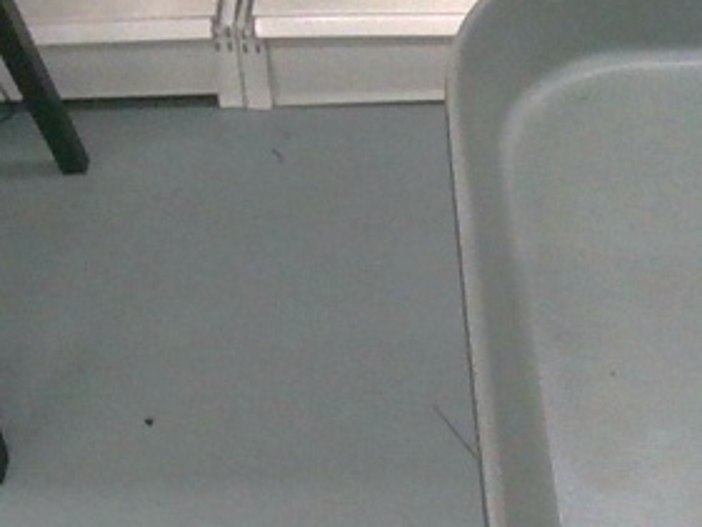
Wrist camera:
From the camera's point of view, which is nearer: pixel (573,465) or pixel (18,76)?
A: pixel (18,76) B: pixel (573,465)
B

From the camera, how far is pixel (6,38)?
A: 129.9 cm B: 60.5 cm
A

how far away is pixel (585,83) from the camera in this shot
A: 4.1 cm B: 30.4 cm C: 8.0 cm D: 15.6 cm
D

